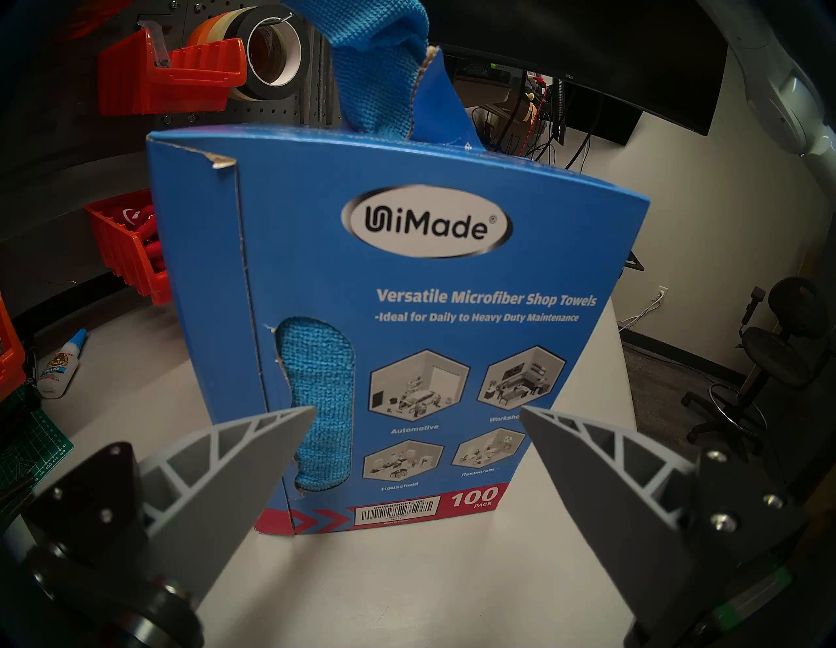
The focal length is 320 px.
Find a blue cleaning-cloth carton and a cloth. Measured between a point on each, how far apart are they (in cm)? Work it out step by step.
Blue cleaning-cloth carton: pixel (416, 291), depth: about 11.7 cm
Cloth: pixel (314, 354), depth: about 12.3 cm
Difference in the image plane: about 4.6 cm
Depth difference = 12.3 - 11.7 = 0.6 cm
Straight-line distance = sqrt(difference in the image plane^2 + depth difference^2) = sqrt(4.6^2 + 0.6^2) = 4.6 cm
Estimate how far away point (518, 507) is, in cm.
24.7
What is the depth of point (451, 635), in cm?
16.4
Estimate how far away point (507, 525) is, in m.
0.23
